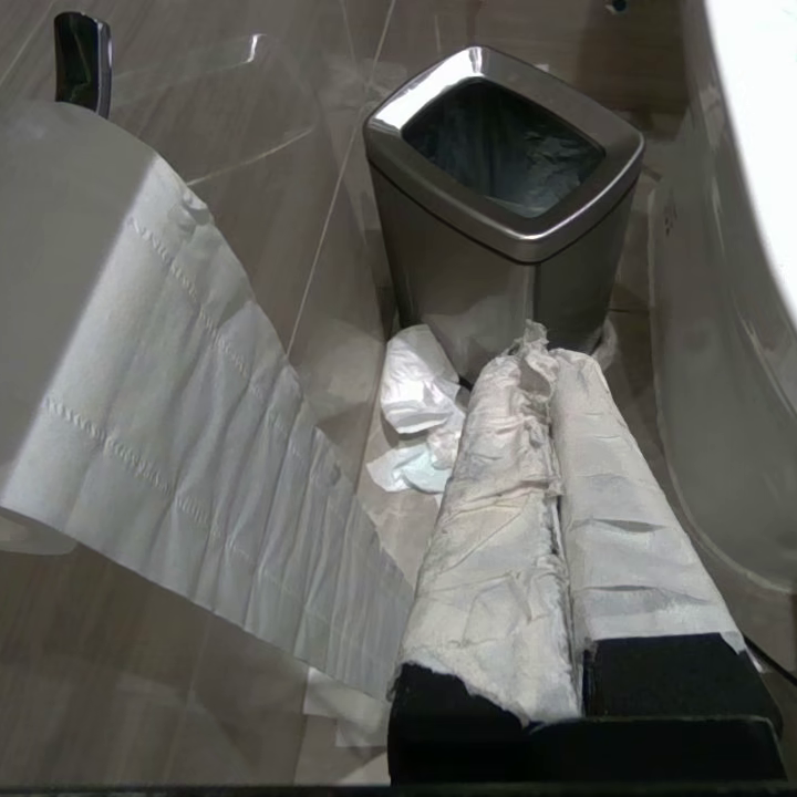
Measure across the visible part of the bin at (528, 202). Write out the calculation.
True size ~ 23.9 cm
Endpoints: (383, 231), (636, 181)
Apparent size = sqrt((636 - 383)**2 + (231 - 181)**2) = 258 px
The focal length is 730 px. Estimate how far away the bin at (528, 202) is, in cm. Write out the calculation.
Depth = focal length * true size / apparent size = 730 * 23.9 / 258 = 67.6 cm
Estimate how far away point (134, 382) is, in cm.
18.1
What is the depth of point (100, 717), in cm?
34.5
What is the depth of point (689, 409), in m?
0.765
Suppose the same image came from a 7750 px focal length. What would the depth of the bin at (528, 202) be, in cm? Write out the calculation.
Depth = focal length * true size / apparent size = 7750 * 23.9 / 258 = 717.9 cm
